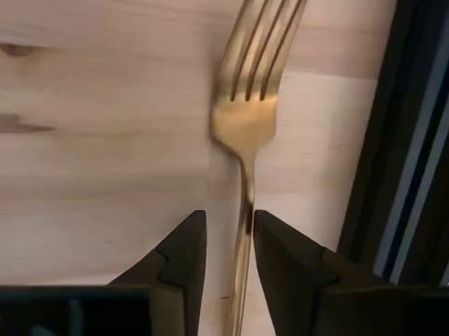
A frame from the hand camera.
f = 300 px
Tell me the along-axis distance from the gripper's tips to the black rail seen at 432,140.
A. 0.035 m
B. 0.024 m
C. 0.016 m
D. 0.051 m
A
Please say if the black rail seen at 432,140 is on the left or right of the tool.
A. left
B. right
B
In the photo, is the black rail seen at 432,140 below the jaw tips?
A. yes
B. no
B
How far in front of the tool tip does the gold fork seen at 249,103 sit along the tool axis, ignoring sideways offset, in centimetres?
0.7 cm
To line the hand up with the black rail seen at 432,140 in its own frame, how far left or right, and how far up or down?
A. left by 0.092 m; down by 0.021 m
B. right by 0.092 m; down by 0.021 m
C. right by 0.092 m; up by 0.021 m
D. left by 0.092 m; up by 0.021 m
C
